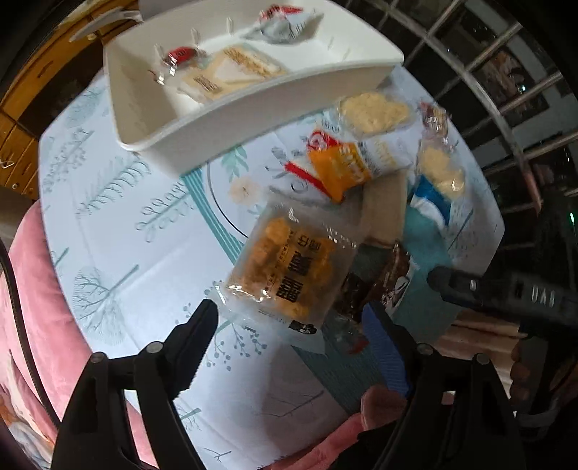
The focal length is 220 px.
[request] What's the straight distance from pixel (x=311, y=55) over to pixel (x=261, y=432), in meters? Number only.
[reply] 0.527
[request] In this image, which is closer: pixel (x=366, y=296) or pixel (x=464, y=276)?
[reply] pixel (x=464, y=276)
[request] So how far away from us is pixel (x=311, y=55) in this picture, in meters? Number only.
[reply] 0.253
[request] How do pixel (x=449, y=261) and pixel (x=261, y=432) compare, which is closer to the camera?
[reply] pixel (x=261, y=432)
